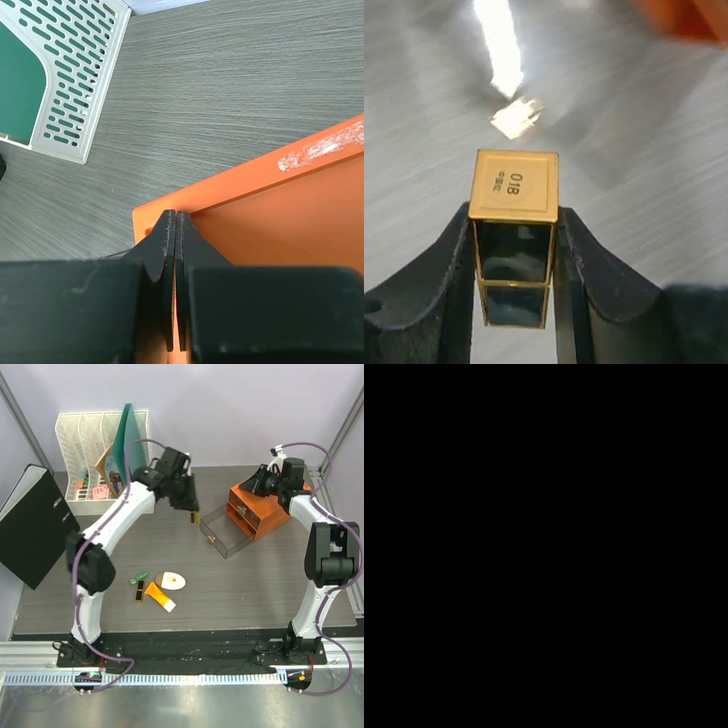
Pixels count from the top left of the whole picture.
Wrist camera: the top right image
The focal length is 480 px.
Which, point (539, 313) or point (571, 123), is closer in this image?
point (539, 313)

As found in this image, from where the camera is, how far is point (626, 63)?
0.38 m

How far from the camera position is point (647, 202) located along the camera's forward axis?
0.44m

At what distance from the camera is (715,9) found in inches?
12.16

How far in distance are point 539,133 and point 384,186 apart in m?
0.12

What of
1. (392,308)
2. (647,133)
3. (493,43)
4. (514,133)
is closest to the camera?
(392,308)

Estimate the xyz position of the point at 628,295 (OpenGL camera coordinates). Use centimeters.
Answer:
(1.4, -1.9, -8.0)

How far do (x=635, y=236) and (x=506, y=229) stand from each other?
0.33 metres

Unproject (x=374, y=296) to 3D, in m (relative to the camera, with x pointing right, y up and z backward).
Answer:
(-0.029, -0.019, -0.079)

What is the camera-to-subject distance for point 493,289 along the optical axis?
0.473ft

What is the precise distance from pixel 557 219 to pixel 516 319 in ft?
0.15

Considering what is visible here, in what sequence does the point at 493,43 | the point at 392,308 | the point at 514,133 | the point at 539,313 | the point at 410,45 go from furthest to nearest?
the point at 514,133 > the point at 493,43 > the point at 410,45 > the point at 539,313 > the point at 392,308

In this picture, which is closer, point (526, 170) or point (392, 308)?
point (392, 308)

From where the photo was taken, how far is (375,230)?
328 mm

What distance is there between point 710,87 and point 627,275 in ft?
1.23

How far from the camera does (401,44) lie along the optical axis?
0.969 ft

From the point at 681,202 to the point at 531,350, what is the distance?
192mm

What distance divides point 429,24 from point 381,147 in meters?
0.09

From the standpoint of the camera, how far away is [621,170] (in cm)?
41.1

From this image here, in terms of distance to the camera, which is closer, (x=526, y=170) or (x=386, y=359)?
(x=386, y=359)

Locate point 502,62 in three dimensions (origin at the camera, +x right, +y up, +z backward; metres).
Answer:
(-0.031, 0.084, -0.330)

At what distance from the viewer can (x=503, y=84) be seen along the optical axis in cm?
33.6

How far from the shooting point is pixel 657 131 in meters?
0.41
